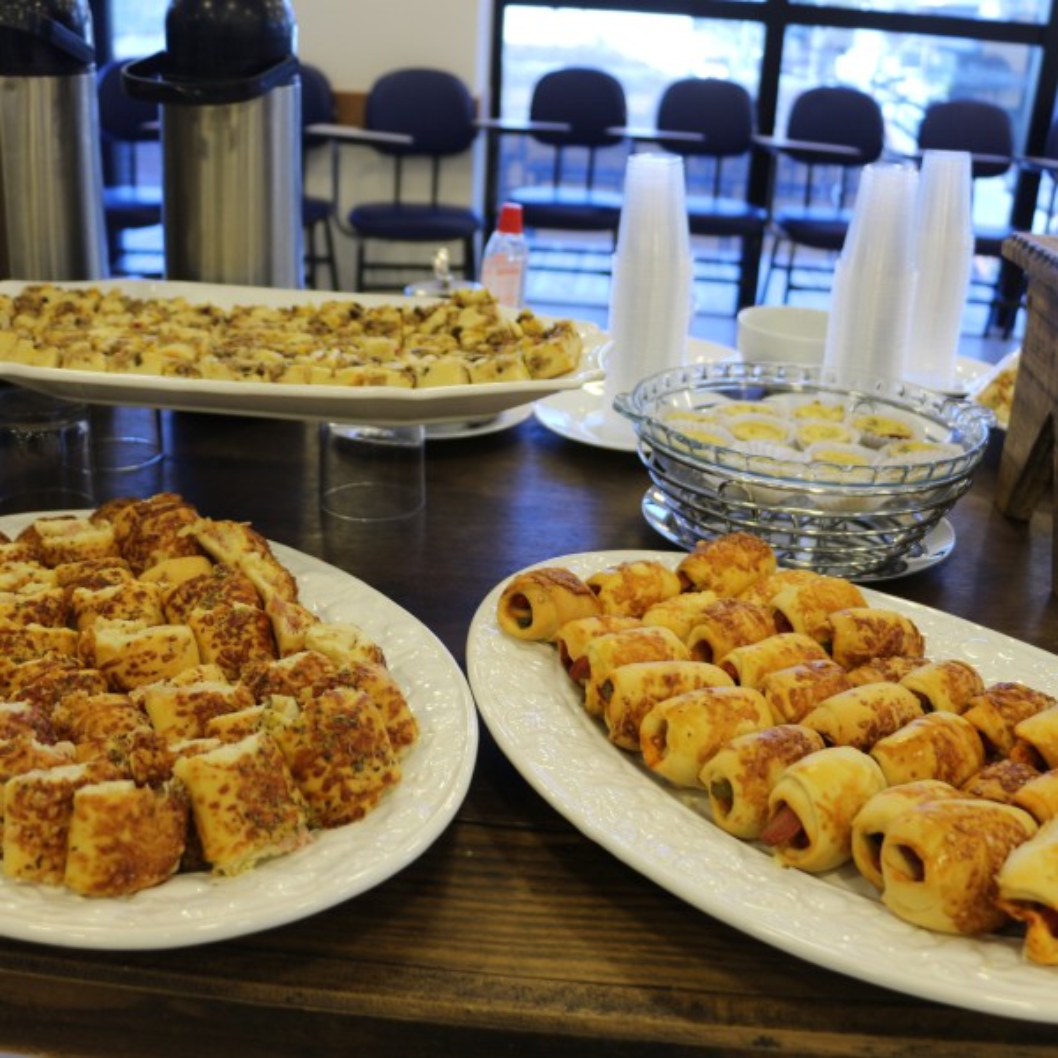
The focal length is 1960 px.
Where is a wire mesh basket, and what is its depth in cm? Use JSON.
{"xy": [796, 480], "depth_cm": 142.0}
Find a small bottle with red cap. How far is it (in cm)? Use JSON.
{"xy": [506, 258], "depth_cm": 202.5}
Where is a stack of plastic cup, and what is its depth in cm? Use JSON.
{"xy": [648, 277], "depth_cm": 168.6}
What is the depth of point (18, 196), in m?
1.77
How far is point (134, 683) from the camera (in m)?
1.24
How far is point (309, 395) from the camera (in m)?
1.42
